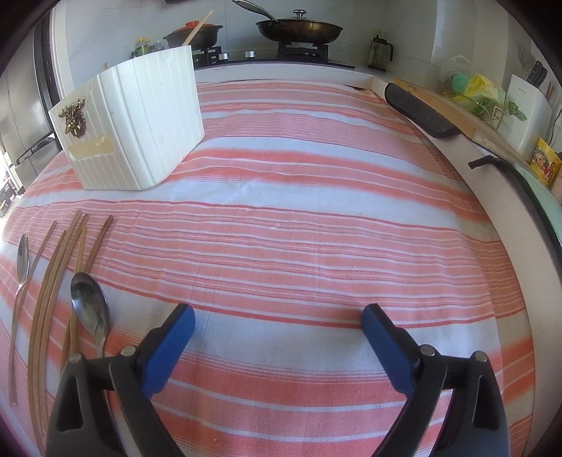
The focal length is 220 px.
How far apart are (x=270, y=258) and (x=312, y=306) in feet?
0.127

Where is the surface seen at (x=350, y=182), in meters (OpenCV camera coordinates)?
(0.064, -0.053, 0.177)

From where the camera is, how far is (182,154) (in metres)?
0.200

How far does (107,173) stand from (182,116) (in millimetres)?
98

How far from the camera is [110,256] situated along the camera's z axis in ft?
0.430

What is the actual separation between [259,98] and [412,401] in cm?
43.8

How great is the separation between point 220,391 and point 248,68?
2.118 ft

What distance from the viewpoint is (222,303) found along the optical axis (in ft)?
0.376

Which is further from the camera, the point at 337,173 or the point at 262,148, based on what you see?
the point at 262,148

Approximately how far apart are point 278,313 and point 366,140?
0.772ft

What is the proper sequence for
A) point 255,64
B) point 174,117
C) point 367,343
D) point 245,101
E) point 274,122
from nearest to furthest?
point 367,343
point 174,117
point 274,122
point 245,101
point 255,64

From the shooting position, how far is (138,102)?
11.8cm

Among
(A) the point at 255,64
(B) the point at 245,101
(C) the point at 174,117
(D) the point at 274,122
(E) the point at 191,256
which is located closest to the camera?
(E) the point at 191,256

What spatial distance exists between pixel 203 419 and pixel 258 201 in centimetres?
14.9

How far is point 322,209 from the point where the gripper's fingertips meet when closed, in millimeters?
75

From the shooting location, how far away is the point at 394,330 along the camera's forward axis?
3.07 inches

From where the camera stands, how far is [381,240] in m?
0.140

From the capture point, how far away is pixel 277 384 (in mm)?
88

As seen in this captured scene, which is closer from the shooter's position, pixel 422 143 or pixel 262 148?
pixel 262 148

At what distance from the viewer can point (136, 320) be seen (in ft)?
0.345

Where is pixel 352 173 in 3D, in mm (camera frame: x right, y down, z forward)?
(71, -66, 186)

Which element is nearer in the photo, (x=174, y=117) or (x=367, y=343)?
(x=367, y=343)

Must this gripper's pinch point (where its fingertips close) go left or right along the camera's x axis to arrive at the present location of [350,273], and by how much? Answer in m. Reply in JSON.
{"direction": "right", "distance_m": 0.043}

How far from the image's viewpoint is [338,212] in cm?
15.6

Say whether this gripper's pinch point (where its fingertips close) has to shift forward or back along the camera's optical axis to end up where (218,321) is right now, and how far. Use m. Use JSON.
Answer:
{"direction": "back", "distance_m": 0.021}

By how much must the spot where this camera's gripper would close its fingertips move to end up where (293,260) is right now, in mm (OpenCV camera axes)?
(9, -26, 2)

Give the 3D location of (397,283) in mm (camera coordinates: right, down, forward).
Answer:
(76, 26, 120)
